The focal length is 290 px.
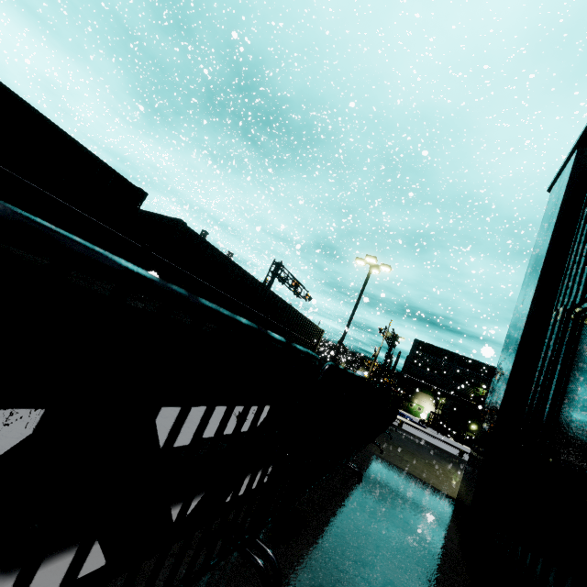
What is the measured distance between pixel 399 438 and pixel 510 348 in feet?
14.7

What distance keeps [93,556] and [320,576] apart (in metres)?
2.65

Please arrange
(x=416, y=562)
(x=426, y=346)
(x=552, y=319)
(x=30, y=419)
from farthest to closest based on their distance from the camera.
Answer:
(x=426, y=346) → (x=30, y=419) → (x=552, y=319) → (x=416, y=562)

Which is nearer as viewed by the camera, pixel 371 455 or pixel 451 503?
pixel 451 503

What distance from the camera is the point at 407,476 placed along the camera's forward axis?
4074 mm

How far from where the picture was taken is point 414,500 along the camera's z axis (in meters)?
3.21

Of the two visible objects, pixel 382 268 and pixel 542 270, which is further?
pixel 382 268

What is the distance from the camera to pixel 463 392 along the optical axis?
57.4 m

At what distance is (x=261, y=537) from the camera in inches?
60.8

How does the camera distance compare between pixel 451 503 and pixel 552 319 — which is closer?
pixel 552 319

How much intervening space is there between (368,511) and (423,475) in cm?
273

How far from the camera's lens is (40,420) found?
0.43 m

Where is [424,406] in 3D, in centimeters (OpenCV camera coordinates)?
(2630, 2279, 5906)

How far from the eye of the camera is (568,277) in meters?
3.35

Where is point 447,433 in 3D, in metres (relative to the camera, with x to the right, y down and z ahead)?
(21.23, 19.33, 40.56)

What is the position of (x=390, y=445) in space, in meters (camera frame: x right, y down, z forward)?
(1.93, 3.02, 5.84)

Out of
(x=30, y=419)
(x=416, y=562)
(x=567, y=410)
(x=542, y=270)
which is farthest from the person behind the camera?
(x=30, y=419)

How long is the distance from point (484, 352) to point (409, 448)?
4548 mm

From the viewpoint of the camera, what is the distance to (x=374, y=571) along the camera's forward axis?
5.50 feet

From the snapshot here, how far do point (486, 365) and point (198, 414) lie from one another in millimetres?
65002

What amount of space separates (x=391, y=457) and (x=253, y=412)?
6.26 metres

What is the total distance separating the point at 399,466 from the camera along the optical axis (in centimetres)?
444

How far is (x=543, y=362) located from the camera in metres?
3.20
